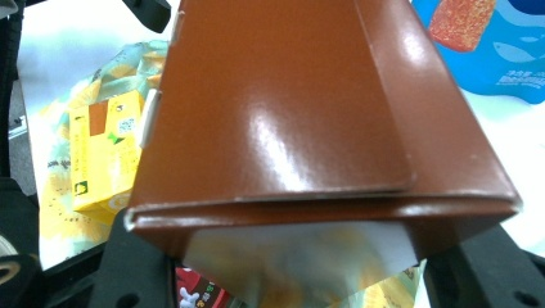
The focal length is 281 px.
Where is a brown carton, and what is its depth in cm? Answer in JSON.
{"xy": [302, 116], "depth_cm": 5.5}
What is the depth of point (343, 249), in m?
0.060
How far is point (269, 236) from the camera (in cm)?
5.2
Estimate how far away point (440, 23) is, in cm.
26.7
